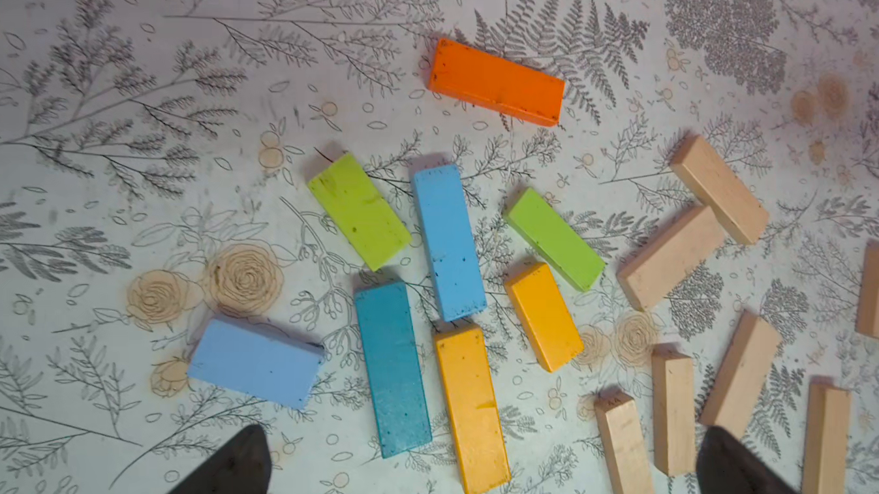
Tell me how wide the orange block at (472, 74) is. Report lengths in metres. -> 0.031
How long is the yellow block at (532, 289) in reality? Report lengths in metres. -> 0.062
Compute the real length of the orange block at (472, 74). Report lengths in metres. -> 0.087
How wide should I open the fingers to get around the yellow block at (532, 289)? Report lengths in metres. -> 0.031
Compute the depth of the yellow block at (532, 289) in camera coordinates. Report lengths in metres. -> 0.279
